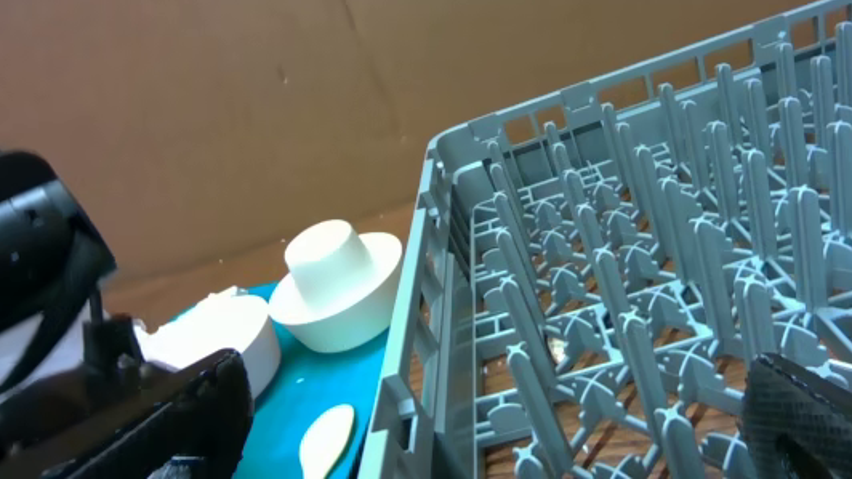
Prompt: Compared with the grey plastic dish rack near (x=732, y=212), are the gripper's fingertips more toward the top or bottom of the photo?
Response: Bottom

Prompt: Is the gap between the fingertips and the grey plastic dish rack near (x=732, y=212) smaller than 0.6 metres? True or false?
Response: True

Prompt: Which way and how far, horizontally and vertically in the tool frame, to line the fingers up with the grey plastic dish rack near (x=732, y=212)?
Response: Right: 0.172 metres, then down: 0.102 metres

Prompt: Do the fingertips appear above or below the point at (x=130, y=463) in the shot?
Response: Above

